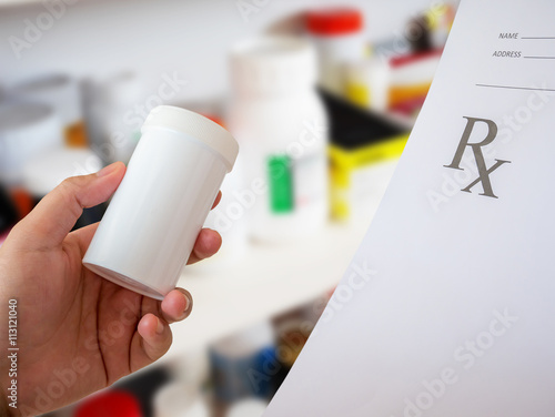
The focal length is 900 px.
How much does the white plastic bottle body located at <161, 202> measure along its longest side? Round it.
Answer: 4 inches.
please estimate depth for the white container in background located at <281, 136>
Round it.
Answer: Approximately 26 inches.
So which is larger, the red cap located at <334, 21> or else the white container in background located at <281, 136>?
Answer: The white container in background wins.
